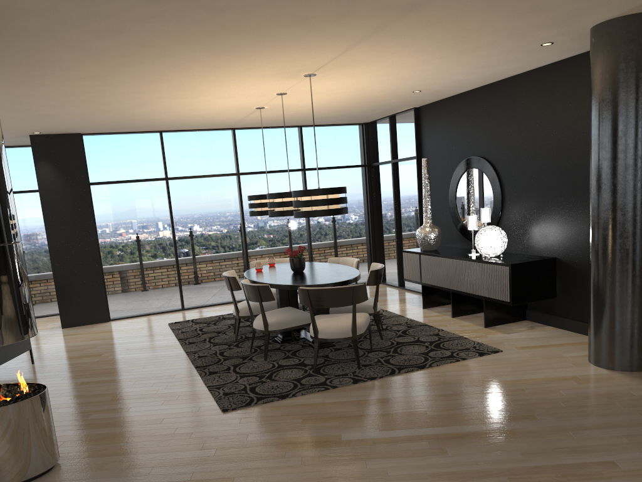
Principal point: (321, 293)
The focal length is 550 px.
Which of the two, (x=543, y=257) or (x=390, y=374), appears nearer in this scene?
(x=390, y=374)

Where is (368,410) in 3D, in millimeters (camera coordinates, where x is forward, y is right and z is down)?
(4175, 357, 875)

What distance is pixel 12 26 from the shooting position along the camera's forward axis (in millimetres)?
3250

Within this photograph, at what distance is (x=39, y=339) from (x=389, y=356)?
4.96m

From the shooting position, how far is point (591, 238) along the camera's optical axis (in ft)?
15.1

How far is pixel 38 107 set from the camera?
5.70 m

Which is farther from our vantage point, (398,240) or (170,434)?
(398,240)

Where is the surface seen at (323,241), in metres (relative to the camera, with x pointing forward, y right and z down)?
(9.42, 0.04, -0.90)

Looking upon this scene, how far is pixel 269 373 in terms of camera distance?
5.18 meters

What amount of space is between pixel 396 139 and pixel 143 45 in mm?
5368

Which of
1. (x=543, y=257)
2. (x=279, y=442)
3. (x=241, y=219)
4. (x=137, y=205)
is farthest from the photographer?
(x=241, y=219)

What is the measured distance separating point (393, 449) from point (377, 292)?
2614 millimetres

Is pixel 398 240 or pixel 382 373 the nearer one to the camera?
pixel 382 373

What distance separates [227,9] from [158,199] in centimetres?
549

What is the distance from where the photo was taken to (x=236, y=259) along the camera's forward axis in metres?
8.93

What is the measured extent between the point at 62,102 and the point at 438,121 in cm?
465

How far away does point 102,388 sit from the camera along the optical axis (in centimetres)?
519

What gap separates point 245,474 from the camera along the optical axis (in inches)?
132

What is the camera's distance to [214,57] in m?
4.31

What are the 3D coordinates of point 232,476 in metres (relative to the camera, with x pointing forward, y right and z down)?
(3.34, -0.53, 1.10)

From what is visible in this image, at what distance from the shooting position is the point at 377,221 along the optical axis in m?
9.56

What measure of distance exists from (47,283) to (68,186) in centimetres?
205

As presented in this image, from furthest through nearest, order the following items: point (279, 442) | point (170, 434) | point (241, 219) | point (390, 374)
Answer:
1. point (241, 219)
2. point (390, 374)
3. point (170, 434)
4. point (279, 442)
